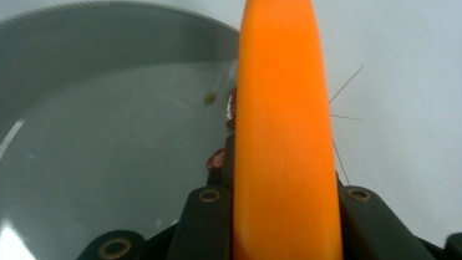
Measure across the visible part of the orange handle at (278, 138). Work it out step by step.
Actual size ≈ 2.5 cm
Edge pixels: (237, 138), (330, 138)
Size in the image = 330 − 237 = 93 px
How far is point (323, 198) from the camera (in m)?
0.07
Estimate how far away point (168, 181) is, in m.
0.14
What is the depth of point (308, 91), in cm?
7.7
